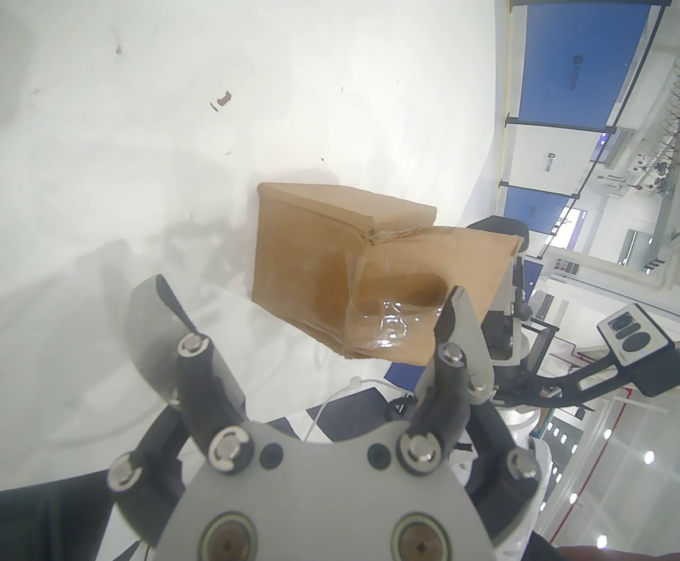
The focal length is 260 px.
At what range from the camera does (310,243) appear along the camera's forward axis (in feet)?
0.422

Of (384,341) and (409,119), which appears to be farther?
(409,119)

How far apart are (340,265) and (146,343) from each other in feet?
0.263

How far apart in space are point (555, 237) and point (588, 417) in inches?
137.12

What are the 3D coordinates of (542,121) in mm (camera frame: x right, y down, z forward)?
(2481, -1855, 2789)

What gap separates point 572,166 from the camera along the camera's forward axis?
10.013ft

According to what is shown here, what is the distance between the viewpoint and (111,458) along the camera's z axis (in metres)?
0.136

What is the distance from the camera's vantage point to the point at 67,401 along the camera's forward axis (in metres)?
0.110

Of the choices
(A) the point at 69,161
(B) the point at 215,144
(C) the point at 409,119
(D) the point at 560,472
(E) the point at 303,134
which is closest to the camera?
(A) the point at 69,161

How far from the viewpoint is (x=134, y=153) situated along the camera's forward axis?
0.099 metres

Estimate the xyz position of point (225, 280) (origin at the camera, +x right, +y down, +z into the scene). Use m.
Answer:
(-0.064, 0.000, 0.156)

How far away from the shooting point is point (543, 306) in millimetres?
5336

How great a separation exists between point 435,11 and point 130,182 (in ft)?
0.990

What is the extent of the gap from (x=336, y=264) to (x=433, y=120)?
10.90 inches

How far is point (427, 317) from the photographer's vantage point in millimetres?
137

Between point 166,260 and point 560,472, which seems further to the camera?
point 560,472

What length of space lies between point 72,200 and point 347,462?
0.128 meters

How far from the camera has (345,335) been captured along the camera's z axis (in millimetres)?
126

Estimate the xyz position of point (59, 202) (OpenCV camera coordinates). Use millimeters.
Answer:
(-100, -29, 87)

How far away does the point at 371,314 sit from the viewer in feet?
0.414

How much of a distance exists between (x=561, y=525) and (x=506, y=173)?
6.421m

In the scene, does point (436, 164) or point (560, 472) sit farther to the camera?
point (560, 472)

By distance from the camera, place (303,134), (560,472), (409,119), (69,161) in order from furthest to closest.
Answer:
(560,472) > (409,119) > (303,134) > (69,161)
